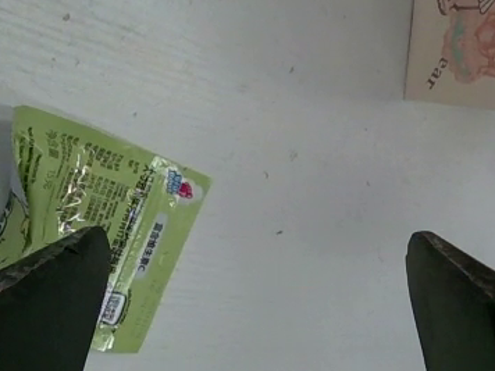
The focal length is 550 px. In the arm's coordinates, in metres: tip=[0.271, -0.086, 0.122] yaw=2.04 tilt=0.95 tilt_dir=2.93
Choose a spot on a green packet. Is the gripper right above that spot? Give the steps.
Green packet: pixel (79, 178)
Where the gripper would land: (109, 185)
Gap right in the image: about -0.013 m
Gap up in the image: about 0.005 m
Image right, in the arm's axes = (cos(yaw), sin(yaw)) = (cos(2.04), sin(2.04)) = (-0.452, 0.892)
Image up, in the arm's axes = (-sin(yaw), cos(yaw)) = (-0.892, -0.452)
Move = gap right * image right + gap up * image up = -0.013 * (-0.452, 0.892) + 0.005 * (-0.892, -0.452) = (0.001, -0.014) m
New position = tip + move = (0.271, -0.086) + (0.001, -0.014) = (0.272, -0.100) m
Length of the move = sqrt(0.001^2 + (-0.014)^2) = 0.014 m
Lined up (within 0.02 m)? 0.014 < 0.02, so yes
